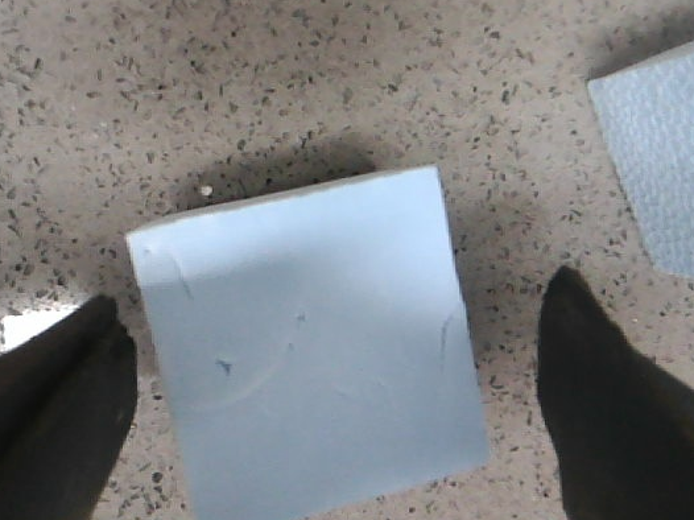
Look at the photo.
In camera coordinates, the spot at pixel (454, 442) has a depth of 129 mm.
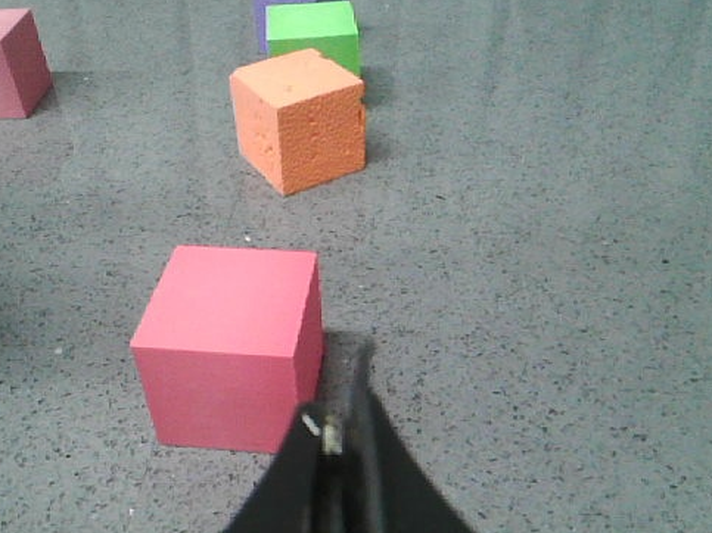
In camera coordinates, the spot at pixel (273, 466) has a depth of 92 mm.
